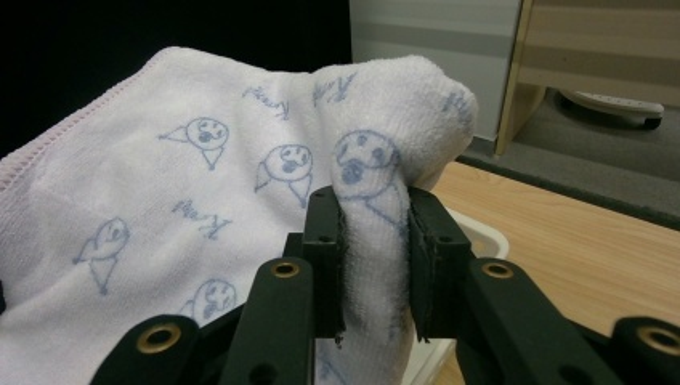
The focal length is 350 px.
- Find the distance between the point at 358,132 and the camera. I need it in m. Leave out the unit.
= 0.092
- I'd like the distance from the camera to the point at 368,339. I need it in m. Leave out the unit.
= 0.084
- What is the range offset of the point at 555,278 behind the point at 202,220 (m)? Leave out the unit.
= 0.209
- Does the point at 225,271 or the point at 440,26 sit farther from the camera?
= point at 440,26
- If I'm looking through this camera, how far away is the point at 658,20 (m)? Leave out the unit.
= 0.966
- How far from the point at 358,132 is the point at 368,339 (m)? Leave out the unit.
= 0.052
